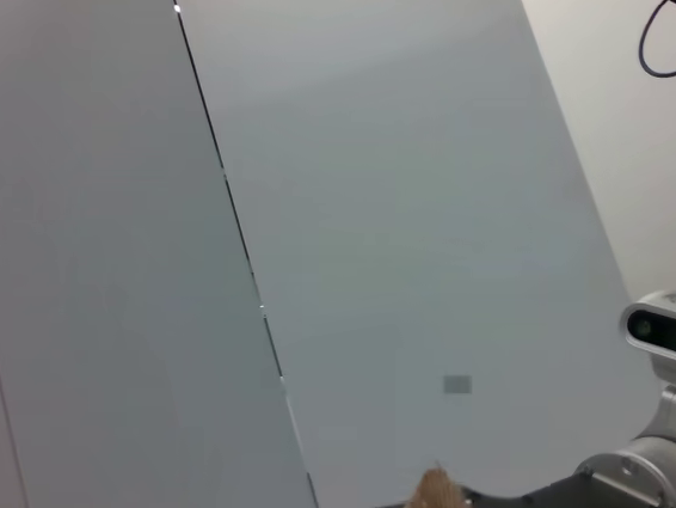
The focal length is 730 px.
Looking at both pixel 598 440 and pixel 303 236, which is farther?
pixel 303 236

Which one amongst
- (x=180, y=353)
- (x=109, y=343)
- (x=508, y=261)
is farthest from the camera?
(x=508, y=261)

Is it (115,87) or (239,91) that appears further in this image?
(239,91)

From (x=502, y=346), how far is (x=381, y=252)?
175 millimetres

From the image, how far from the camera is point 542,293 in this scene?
2.715 ft

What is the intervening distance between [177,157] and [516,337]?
439 mm

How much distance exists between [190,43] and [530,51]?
0.425 m

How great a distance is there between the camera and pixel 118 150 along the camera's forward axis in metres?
0.739

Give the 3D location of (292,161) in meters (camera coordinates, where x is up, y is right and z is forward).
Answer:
(0.115, -0.058, 0.909)

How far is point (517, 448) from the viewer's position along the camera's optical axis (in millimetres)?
827

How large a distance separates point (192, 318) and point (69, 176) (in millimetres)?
198

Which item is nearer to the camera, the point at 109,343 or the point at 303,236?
the point at 109,343

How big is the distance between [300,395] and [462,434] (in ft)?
0.651

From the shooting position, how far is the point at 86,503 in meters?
0.558

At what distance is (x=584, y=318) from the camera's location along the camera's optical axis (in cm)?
81.7

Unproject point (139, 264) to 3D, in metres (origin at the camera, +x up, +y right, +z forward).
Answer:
(-0.011, -0.196, 0.710)

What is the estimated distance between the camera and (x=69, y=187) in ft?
2.144

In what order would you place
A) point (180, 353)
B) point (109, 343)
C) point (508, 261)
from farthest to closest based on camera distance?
1. point (508, 261)
2. point (180, 353)
3. point (109, 343)

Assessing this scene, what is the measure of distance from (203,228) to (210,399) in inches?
8.05

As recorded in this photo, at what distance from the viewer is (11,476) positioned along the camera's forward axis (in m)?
0.503

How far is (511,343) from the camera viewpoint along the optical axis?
0.833 meters

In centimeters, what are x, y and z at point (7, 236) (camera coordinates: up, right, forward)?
(1.4, -25.9, 56.8)

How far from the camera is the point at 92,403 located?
0.596 m
